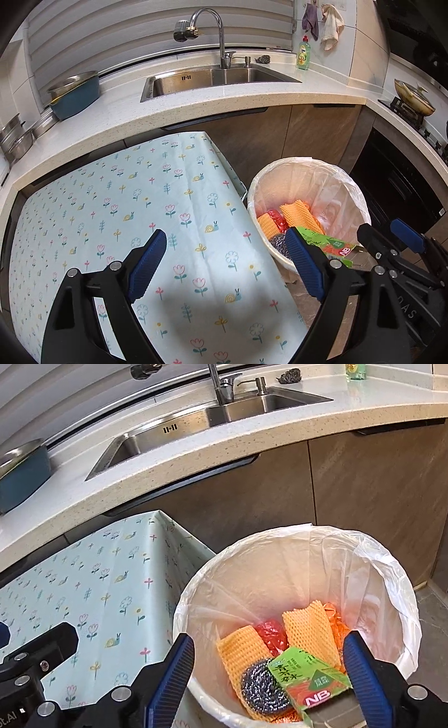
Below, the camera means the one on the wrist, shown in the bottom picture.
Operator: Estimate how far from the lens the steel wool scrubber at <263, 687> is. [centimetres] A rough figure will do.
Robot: around 30 centimetres
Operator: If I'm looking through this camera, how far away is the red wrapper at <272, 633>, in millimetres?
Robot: around 386 millimetres
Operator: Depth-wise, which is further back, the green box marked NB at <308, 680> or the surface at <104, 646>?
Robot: the surface at <104, 646>
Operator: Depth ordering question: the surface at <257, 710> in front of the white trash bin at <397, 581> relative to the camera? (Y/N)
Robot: N
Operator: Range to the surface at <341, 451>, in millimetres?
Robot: around 508 millimetres
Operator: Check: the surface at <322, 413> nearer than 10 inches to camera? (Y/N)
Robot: N
